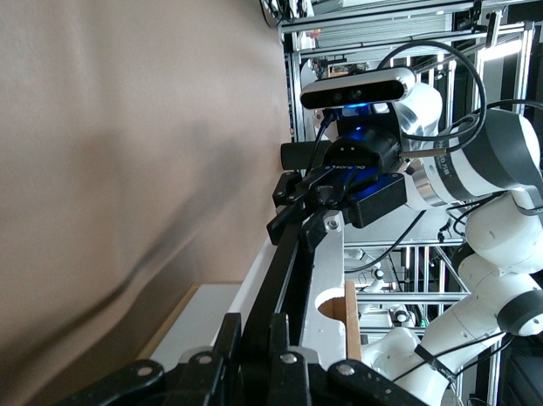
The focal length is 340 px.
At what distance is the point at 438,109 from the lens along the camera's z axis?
0.38 m

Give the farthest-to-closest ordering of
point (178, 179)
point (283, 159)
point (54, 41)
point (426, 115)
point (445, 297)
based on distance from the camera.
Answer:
point (445, 297), point (283, 159), point (178, 179), point (426, 115), point (54, 41)

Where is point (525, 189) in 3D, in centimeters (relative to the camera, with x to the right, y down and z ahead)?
(31.9, -1.7, 41.6)

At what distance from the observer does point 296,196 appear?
28.6 centimetres

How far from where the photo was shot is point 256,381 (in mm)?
136

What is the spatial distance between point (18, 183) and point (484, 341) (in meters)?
0.81

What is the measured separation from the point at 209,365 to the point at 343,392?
0.04m

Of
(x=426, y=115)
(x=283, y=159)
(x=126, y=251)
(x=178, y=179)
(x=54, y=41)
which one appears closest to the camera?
(x=54, y=41)

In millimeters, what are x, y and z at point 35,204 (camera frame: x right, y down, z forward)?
(-155, 1, 223)

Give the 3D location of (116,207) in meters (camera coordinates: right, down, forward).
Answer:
(-0.139, 0.004, 0.303)

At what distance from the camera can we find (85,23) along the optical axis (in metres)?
0.28

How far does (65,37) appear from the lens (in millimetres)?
254

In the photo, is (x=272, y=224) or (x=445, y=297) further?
(x=445, y=297)

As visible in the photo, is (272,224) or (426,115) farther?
(426,115)

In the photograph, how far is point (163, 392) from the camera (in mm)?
110

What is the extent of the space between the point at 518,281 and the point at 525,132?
0.33 metres

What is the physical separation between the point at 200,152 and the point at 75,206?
0.827 ft

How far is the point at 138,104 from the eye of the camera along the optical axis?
13.50 inches

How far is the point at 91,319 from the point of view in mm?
266

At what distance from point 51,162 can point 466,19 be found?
1.54 meters

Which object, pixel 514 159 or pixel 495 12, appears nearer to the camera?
pixel 514 159

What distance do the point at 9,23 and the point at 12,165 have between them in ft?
0.29

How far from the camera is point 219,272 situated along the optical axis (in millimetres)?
545
